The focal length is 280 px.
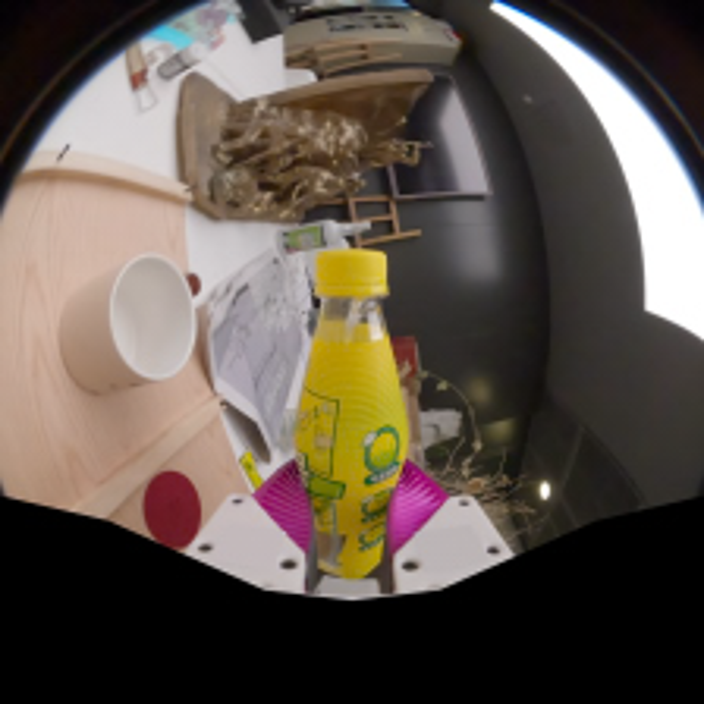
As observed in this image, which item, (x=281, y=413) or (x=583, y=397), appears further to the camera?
(x=583, y=397)

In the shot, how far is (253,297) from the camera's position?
0.461 meters

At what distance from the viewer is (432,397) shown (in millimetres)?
2658

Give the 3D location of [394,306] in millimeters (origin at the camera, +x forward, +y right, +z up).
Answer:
(2399, 372, 396)

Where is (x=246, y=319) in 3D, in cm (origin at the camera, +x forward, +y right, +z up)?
(43.6, -17.7, 5.4)

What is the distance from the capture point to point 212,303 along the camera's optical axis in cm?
31.1

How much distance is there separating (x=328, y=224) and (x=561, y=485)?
3335mm

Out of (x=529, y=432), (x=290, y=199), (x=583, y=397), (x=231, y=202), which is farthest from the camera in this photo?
(x=529, y=432)

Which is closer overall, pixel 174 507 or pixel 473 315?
pixel 174 507

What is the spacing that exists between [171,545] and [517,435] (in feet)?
12.223

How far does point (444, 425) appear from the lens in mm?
2249

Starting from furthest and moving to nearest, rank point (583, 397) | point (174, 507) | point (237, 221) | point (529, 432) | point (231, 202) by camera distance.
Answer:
point (529, 432) → point (583, 397) → point (237, 221) → point (231, 202) → point (174, 507)

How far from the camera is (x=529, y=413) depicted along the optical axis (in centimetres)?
270.1

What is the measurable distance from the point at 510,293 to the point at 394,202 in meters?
1.382

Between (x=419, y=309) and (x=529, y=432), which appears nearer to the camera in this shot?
(x=419, y=309)

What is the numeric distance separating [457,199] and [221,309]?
2427mm

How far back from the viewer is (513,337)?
2429 mm

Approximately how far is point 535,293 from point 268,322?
2707mm

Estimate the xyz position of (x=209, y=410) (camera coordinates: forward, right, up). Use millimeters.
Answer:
(293, -172, -71)

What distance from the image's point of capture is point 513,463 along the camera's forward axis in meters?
3.127

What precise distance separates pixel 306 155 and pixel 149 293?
397 mm

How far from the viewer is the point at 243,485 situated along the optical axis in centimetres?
34.7

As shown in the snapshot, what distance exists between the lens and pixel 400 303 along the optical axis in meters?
2.388
